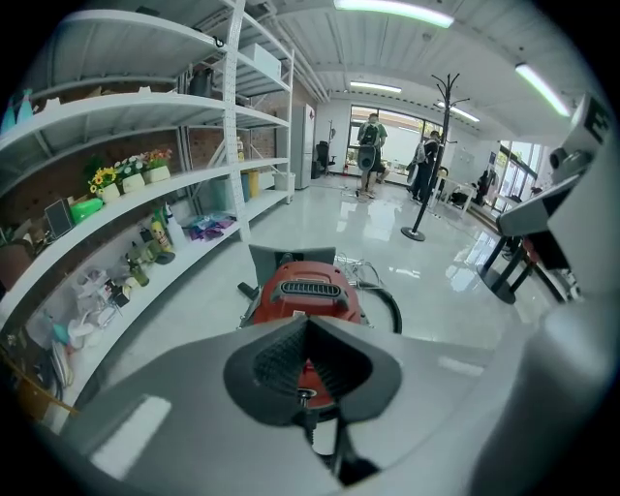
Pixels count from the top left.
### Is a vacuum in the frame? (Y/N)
Y.

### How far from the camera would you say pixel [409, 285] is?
~835 millimetres.

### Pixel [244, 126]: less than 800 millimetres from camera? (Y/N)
N.

